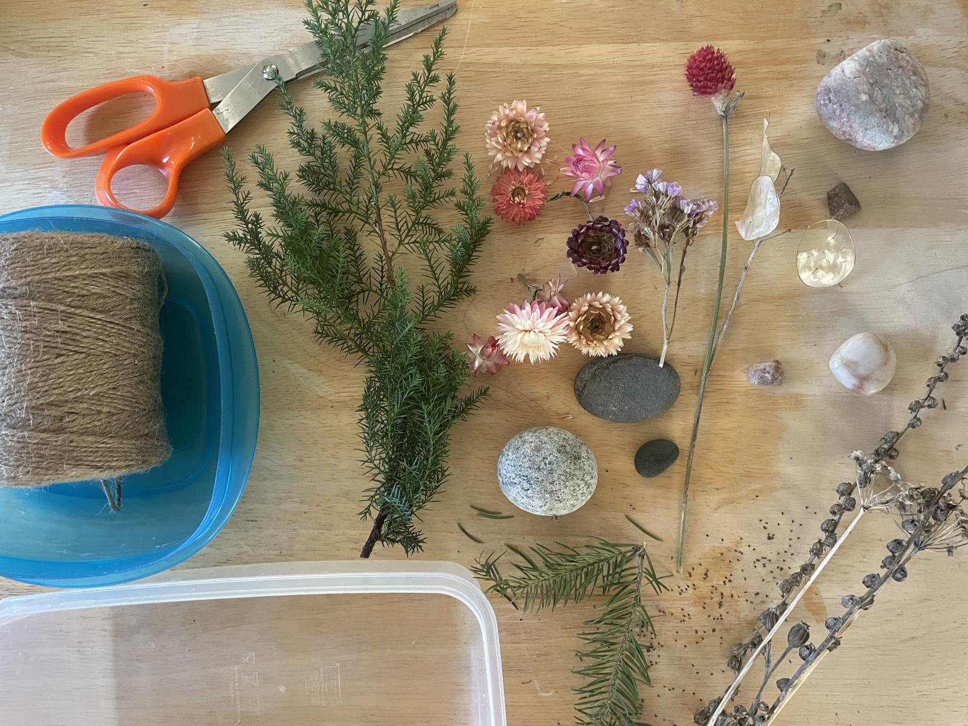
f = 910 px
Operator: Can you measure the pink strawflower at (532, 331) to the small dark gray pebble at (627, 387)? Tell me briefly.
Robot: Around 62 mm.
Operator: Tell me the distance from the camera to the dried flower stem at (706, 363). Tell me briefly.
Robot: Somewhere near 454 mm.
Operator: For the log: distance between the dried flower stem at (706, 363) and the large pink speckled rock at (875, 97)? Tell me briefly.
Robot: Just about 150 mm.
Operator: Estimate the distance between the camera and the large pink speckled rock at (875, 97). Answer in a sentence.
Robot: That's 439 mm.
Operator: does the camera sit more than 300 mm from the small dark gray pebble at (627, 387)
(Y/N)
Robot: Y
